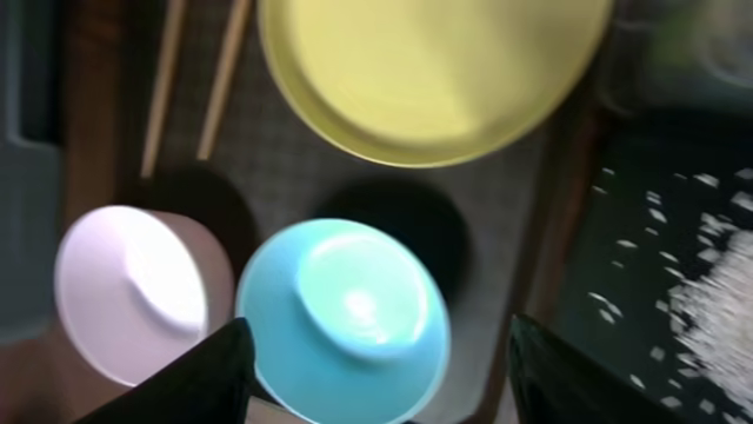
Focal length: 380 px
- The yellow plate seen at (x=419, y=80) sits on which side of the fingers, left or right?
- right
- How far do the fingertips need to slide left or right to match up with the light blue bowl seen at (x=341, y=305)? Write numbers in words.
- left by two centimetres
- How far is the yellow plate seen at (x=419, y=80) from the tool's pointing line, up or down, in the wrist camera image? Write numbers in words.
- up by five centimetres
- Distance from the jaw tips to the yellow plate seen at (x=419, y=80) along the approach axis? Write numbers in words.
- sixteen centimetres
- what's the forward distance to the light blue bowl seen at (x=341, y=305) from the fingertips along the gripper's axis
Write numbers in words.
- thirteen centimetres
